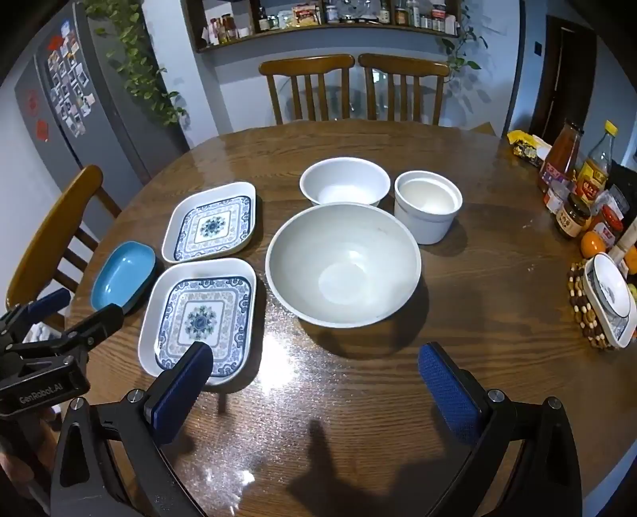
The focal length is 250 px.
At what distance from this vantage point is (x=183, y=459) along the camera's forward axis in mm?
165

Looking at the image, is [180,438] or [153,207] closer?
[180,438]

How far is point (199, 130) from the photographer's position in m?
1.135

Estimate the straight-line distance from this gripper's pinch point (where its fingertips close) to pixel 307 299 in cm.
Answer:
11.1

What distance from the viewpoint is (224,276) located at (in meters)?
0.282

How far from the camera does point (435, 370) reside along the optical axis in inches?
3.47

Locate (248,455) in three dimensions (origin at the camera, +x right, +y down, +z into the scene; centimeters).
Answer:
(-6.2, 16.8, 17.1)

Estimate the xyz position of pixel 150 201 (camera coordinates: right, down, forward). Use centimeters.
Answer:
(-35.8, -15.2, 42.7)

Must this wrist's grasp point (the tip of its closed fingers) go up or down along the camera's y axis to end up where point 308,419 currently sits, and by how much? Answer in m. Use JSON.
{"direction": "down", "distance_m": 0.095}

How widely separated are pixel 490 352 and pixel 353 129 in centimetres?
51.7

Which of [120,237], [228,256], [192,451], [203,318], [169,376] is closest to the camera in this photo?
[169,376]

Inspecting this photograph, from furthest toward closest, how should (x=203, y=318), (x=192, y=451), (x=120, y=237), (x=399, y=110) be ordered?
(x=399, y=110) → (x=120, y=237) → (x=203, y=318) → (x=192, y=451)

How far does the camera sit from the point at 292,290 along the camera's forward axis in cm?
23.0

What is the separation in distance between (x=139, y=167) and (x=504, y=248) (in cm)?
139.5

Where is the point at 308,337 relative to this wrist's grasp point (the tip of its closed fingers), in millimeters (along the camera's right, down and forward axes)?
(-9, 28, 106)

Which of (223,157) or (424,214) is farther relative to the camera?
(223,157)

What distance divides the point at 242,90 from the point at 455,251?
56.00 inches

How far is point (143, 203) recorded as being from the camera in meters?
0.431

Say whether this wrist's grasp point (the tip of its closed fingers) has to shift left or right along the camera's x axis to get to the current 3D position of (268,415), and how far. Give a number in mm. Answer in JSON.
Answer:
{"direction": "left", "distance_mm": 45}

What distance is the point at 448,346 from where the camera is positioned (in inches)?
8.33

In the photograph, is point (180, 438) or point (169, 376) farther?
point (180, 438)

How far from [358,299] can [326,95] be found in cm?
123.9

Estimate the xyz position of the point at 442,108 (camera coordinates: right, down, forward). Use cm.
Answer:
(73.5, -95.0, 104.8)

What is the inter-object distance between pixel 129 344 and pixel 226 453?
0.190 m

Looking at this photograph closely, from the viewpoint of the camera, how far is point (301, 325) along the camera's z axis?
9.58 inches

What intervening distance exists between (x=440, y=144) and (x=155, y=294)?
23.34 inches

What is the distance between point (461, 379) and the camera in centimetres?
7.3
